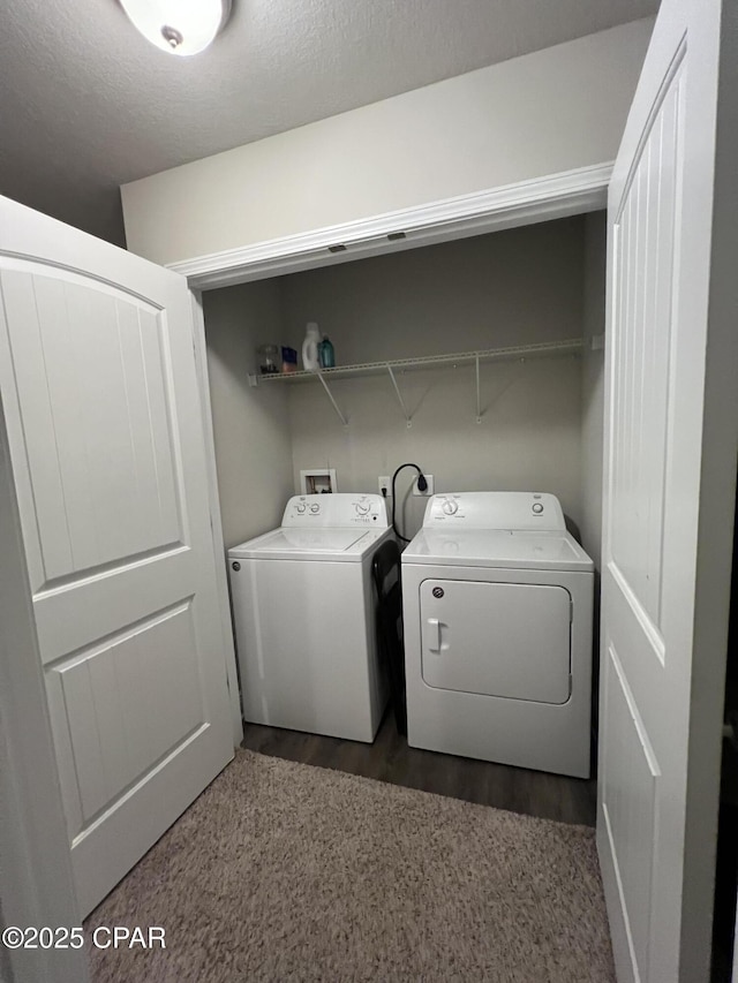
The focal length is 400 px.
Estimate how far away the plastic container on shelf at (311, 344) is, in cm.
216.0
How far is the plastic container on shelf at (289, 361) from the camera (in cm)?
228.1
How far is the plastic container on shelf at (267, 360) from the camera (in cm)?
221.3
